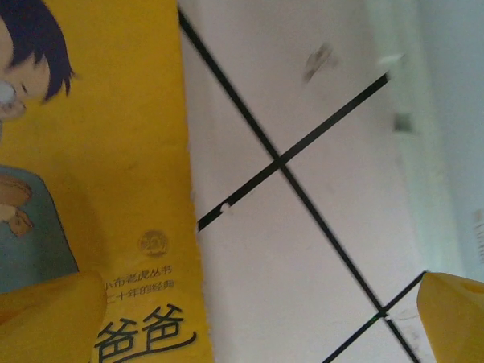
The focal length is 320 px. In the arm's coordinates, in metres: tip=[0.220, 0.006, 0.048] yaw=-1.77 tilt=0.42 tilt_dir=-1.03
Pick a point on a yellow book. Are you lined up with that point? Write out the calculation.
Yellow book: pixel (89, 138)
Spot straight below the gripper: (228, 237)
Error right in the image ≈ -0.048 m
Error up in the image ≈ 0.043 m
Image right, in the arm's axes = (cos(yaw), sin(yaw)) = (cos(-1.77), sin(-1.77)) = (-0.198, -0.980)
Image up, in the arm's axes = (-sin(yaw), cos(yaw)) = (0.980, -0.198)
Move = error right · image right + error up · image up = -0.048 · (-0.198, -0.980) + 0.043 · (0.980, -0.198) = (0.052, 0.039) m
Goal = tip + move = (0.220, 0.006) + (0.052, 0.039) = (0.272, 0.045) m
Length of the move = √(0.052² + 0.039²) = 0.065 m
Lined up (within 0.02 m)? 0.065 ≥ 0.02, so no
